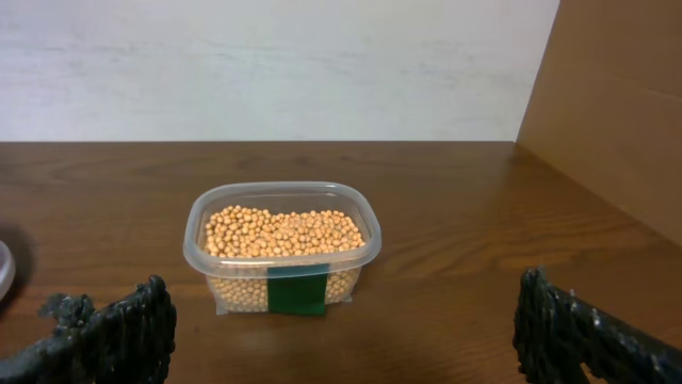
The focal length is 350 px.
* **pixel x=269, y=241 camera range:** 29.0 cm.
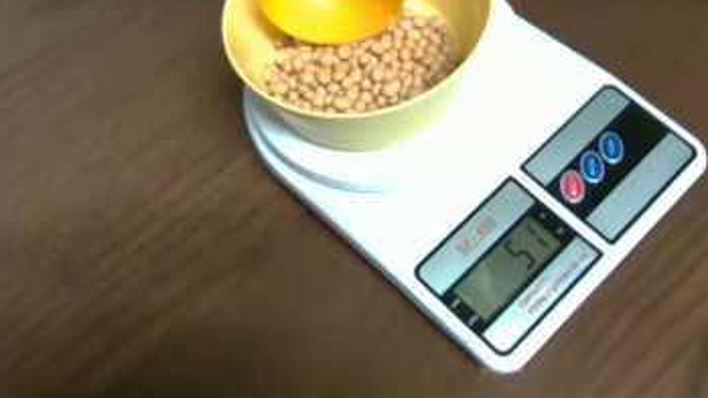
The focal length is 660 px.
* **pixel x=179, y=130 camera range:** 37.5 cm.
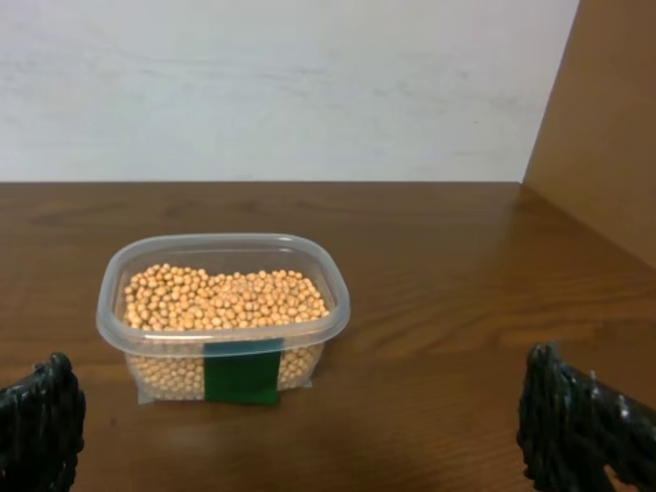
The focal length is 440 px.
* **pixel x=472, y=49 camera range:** 63.0 cm.
